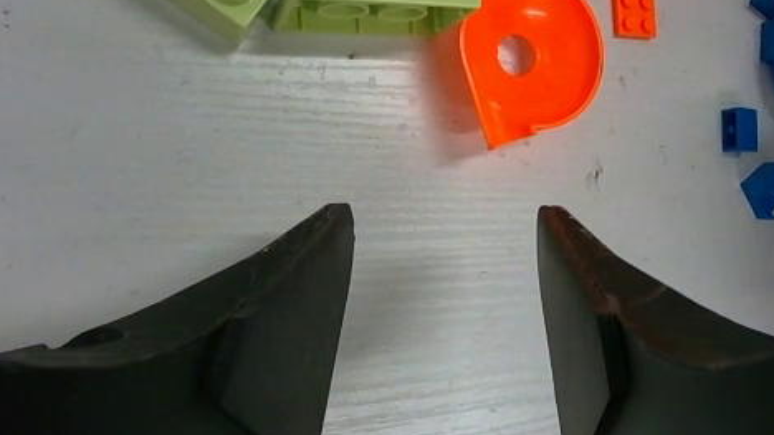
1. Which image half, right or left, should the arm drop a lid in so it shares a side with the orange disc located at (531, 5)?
right
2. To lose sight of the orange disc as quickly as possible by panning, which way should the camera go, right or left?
left
